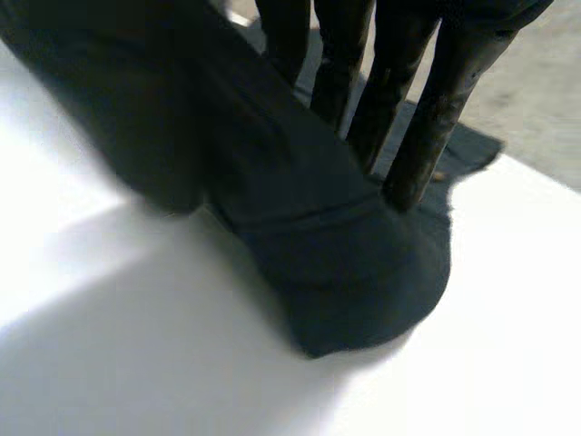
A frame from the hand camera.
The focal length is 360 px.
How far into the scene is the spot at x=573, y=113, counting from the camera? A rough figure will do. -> 55 centimetres
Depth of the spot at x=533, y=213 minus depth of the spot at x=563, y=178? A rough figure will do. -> -12 centimetres
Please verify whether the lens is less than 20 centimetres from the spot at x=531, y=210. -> nope
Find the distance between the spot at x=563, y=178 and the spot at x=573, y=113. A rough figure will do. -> 10 centimetres
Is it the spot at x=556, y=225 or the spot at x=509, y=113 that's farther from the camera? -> the spot at x=509, y=113
